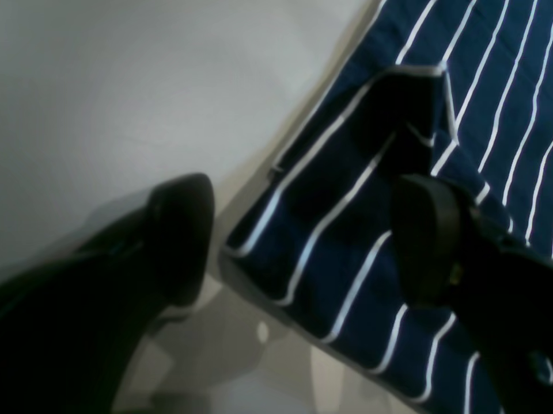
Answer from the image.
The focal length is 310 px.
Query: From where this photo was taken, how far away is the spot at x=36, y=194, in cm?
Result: It's about 10.1 cm away.
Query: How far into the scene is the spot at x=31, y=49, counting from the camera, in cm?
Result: Depth: 10.8 cm.
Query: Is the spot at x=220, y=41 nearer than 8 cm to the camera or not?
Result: No
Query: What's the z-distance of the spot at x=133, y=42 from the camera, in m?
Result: 0.119 m from the camera.
